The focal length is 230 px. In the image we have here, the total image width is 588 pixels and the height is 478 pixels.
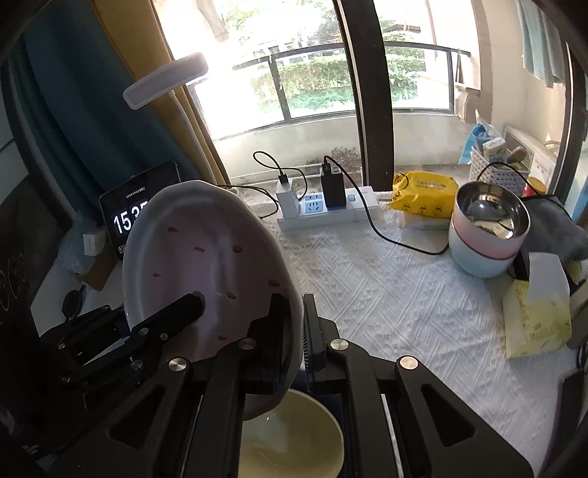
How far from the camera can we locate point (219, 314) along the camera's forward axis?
142 mm

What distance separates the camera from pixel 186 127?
0.352 meters

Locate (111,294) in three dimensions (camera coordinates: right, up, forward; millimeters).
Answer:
(-424, -128, 399)

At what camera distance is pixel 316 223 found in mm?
404

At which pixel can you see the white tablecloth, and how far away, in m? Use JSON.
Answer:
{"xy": [386, 294], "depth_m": 0.281}

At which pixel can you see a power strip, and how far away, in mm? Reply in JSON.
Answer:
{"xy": [323, 209], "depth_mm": 400}

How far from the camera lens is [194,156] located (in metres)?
0.407

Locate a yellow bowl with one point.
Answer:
[294,437]

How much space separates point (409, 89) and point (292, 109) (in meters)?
1.033

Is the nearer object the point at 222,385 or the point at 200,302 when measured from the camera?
the point at 222,385

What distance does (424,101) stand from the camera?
56.20 inches

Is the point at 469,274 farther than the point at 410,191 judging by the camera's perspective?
No

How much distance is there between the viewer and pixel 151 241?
119 mm

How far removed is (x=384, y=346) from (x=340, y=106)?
1.887m

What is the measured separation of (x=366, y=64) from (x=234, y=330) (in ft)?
1.562

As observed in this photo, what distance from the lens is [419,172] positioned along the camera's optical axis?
336 mm

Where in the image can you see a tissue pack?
[533, 316]

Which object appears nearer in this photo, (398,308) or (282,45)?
(398,308)

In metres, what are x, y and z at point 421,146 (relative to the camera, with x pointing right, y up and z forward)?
(1.088, 0.779, 1.549)

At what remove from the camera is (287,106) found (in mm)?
1653

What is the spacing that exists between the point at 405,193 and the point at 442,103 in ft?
6.309

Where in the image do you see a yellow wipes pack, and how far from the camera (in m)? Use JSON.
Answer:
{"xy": [422, 195], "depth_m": 0.310}
